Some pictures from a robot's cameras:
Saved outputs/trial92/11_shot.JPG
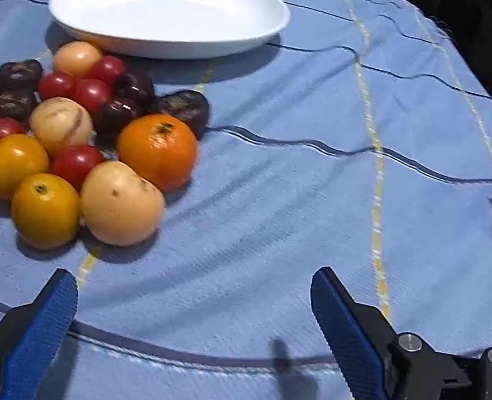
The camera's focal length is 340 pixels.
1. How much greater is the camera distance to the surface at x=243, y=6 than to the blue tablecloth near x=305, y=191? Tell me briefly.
Roughly 0.152 m.
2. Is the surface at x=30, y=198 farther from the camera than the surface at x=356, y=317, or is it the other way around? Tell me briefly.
The surface at x=30, y=198 is the more distant one.
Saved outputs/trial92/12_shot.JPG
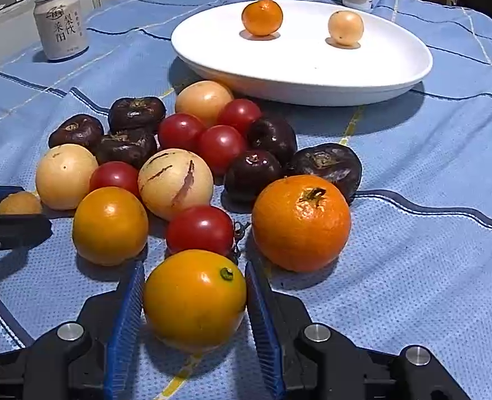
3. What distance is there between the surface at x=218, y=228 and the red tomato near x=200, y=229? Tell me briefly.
Approximately 0.008 m.
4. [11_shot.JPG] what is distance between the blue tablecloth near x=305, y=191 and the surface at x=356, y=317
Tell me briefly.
Just about 0.132 m.
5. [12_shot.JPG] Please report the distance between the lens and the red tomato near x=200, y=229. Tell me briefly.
Roughly 0.150 m from the viewpoint.
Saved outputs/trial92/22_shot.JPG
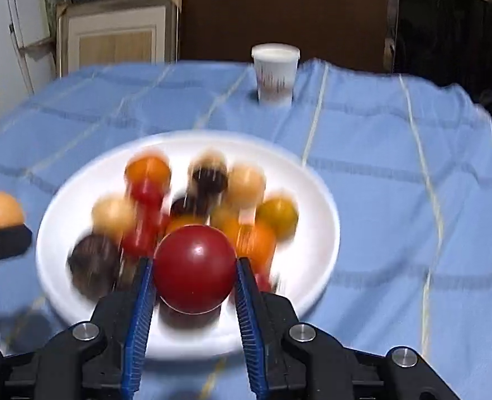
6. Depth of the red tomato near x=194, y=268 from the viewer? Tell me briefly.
The red tomato near x=194, y=268 sits about 0.112 m away.
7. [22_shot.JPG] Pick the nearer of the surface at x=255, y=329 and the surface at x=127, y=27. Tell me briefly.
The surface at x=255, y=329 is the nearer one.
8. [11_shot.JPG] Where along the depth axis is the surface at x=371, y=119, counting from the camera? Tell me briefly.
0.286 m, roughly.
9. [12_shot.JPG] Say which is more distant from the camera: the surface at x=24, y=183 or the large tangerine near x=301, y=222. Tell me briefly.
The surface at x=24, y=183 is the more distant one.
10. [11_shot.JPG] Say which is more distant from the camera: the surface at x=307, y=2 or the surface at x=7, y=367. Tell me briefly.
Probably the surface at x=307, y=2.
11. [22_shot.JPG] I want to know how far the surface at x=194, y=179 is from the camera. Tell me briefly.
Maybe 0.301 m.
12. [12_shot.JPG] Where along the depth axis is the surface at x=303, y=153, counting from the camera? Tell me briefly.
It's about 0.194 m away.
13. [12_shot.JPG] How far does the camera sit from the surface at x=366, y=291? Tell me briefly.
Looks like 0.149 m.
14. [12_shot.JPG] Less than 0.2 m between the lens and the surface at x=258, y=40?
no
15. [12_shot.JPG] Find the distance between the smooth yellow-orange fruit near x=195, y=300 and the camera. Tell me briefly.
0.105 m or so.
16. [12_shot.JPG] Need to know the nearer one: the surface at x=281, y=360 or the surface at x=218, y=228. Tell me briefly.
The surface at x=281, y=360 is closer.
